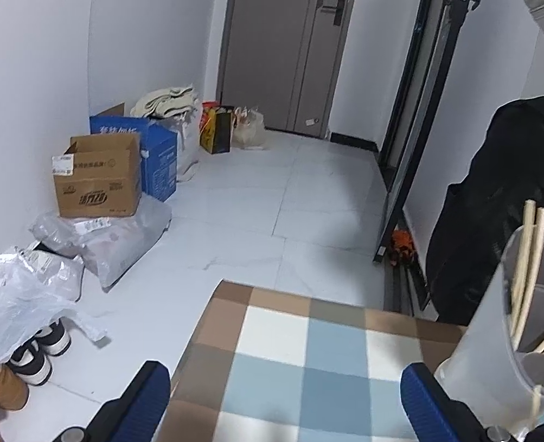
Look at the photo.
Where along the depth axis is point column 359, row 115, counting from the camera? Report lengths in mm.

about 2337 millimeters

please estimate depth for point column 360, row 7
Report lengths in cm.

about 192.2 centimeters

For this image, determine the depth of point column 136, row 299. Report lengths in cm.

about 86.0 centimeters

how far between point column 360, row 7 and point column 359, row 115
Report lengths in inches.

about 32.9 inches

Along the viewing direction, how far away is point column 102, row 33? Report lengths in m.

about 0.992 meters

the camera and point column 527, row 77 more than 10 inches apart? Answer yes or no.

yes

